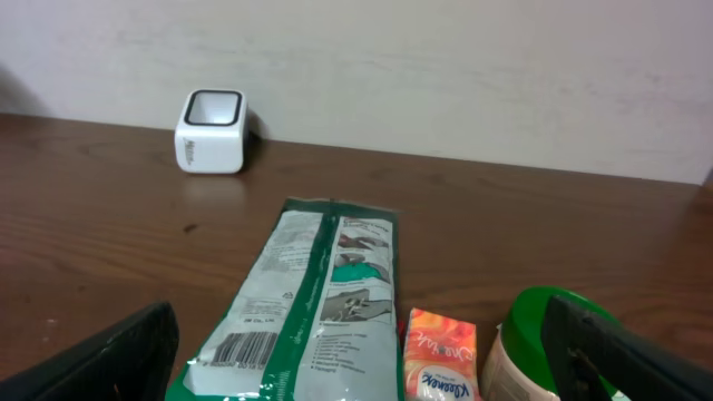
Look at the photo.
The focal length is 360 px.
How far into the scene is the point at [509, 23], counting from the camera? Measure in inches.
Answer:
I'd say 20 in.
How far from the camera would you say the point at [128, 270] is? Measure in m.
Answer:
About 0.34 m from the camera.
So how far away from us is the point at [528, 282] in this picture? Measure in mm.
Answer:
About 367 mm.
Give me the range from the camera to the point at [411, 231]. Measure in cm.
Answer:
43 cm or so.
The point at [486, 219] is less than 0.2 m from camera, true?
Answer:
No.
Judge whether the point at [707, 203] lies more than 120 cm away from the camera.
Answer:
No.
